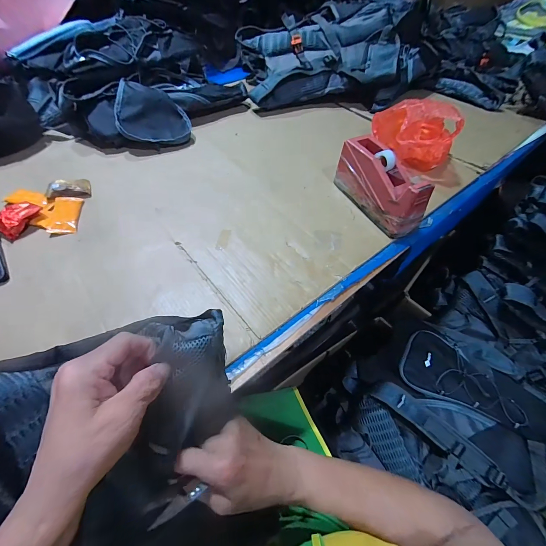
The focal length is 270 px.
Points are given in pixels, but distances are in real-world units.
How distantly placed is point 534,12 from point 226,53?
180.7 cm

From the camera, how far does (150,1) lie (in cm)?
92.5

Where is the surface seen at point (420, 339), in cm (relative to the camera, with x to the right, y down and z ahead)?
(39.6, 17.8, 73.1)

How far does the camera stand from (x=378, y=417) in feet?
2.18

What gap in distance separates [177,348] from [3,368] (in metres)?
0.14

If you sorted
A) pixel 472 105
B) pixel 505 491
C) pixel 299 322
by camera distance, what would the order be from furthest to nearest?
pixel 472 105 > pixel 505 491 > pixel 299 322

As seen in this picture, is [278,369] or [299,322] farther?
[278,369]

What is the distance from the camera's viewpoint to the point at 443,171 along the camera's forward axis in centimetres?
68.2

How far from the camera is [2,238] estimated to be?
482mm

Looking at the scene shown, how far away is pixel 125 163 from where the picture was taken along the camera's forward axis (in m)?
0.65

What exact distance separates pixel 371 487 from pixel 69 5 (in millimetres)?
1397

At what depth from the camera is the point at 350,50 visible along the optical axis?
845 millimetres

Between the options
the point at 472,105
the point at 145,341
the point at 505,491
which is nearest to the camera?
the point at 145,341

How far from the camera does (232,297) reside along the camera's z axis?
44.5cm

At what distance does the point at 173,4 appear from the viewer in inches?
37.38

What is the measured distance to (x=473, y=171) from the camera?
69.1cm

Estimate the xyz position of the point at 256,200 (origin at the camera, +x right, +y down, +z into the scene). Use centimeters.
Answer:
(-3.6, -15.8, 59.5)

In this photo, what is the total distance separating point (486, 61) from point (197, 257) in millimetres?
1515

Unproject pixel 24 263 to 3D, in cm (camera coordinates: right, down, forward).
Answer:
(-42.8, -1.6, 46.8)

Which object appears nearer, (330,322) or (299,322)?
(299,322)

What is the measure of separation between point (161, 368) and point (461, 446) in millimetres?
728

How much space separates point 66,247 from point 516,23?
96.58 inches

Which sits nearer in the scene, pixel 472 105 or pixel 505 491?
pixel 505 491
